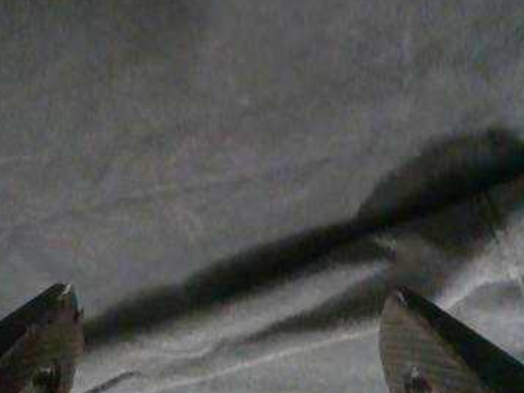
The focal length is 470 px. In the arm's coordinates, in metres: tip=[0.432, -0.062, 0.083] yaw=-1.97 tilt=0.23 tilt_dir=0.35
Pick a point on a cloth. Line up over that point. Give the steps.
Cloth: pixel (239, 101)
Spot straight below the gripper: (268, 167)
Offset right in the picture ≈ -0.011 m
Offset up in the picture ≈ 0.026 m
Picture right, in the arm's axes = (cos(yaw), sin(yaw)) = (cos(-1.97), sin(-1.97)) = (-0.389, -0.921)
Picture up, in the arm's axes = (-sin(yaw), cos(yaw)) = (0.921, -0.389)
Move = offset right × picture right + offset up × picture up = -0.011 × (-0.389, -0.921) + 0.026 × (0.921, -0.389) = (0.028, 0.000) m
Target = tip + move = (0.432, -0.062) + (0.028, 0.000) = (0.460, -0.062) m
Distance to move = √(0.028² + 0.000²) = 0.028 m
Lined up before moving (within 0.02 m)? 0.028 ≥ 0.02, so no
